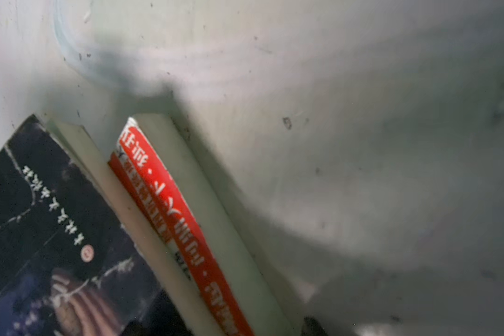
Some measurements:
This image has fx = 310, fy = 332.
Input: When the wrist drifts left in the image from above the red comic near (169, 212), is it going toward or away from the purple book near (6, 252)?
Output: toward
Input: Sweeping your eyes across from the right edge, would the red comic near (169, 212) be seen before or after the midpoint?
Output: after
